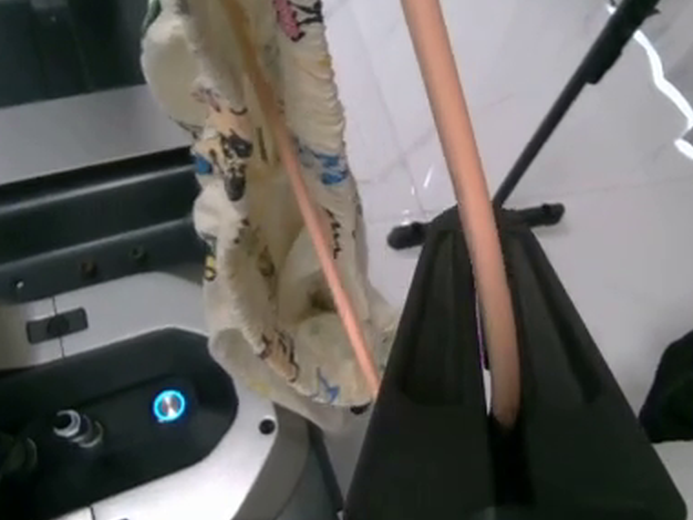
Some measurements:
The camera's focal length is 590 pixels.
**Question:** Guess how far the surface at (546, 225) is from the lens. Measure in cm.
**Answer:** Roughly 126.9 cm.

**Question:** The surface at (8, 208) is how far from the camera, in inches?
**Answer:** About 13.2 in.

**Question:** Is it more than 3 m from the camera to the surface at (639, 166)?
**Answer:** no

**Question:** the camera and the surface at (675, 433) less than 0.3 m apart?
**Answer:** no

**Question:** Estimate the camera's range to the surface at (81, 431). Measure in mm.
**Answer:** I'd estimate 285 mm.

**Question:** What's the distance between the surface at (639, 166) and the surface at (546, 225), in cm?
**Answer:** approx 35.5 cm

